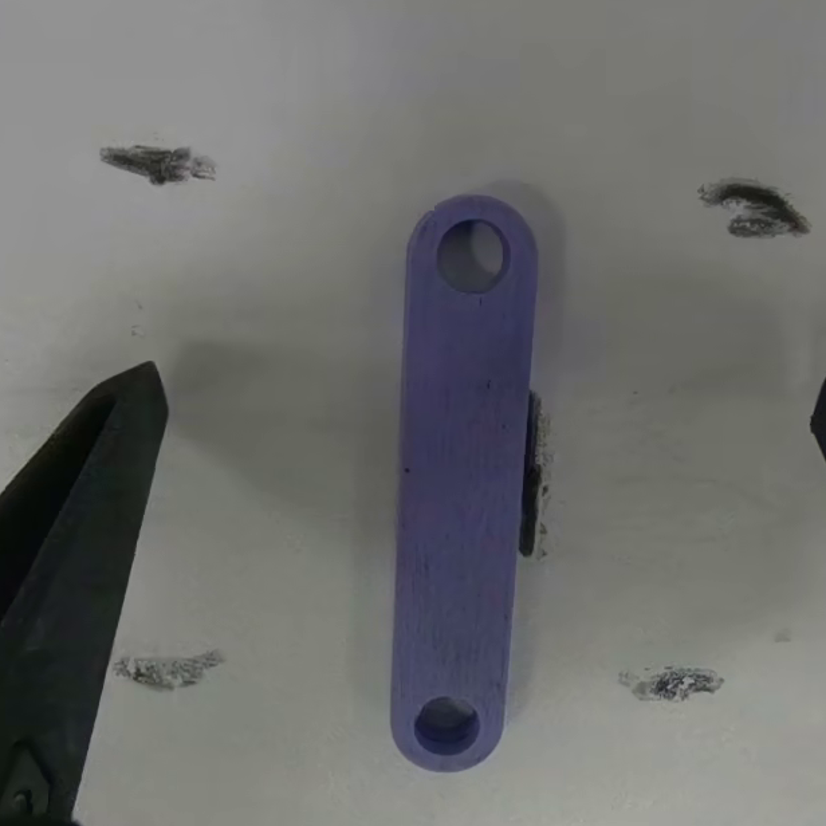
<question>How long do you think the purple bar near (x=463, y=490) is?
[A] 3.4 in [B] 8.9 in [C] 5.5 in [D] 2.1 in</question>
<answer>A</answer>
